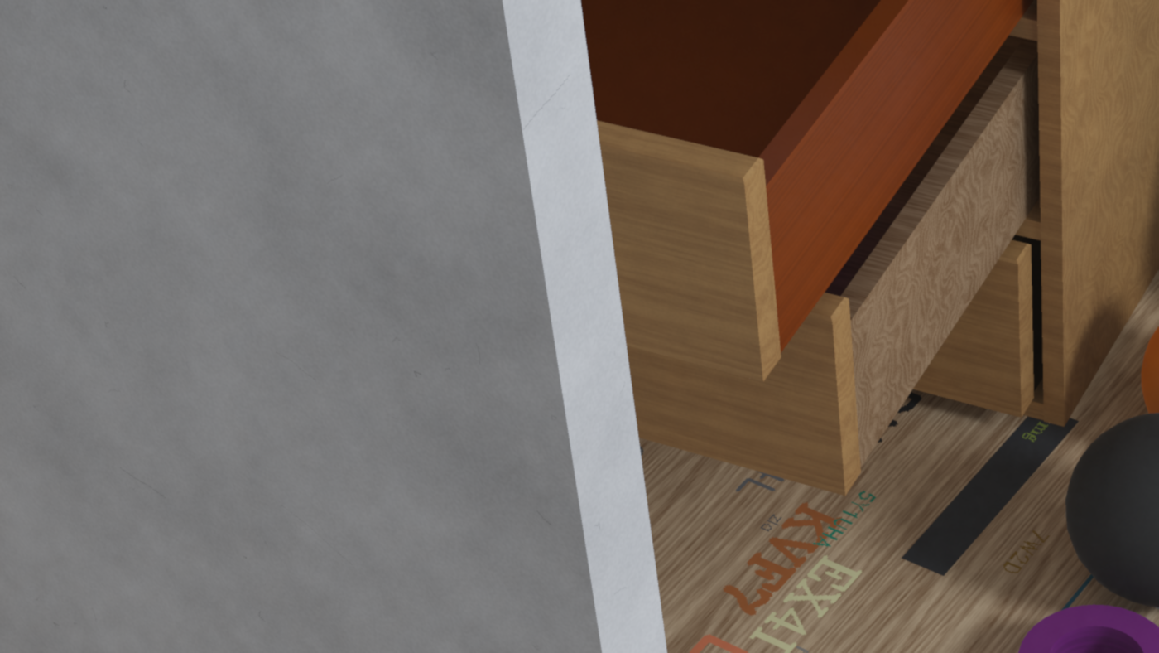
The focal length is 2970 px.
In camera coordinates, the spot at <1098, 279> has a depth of 1.10 m.
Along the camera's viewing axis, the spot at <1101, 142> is 1.07 m out.
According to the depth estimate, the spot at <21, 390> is 0.70 m from the camera.
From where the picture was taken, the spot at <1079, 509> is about 1.01 m away.
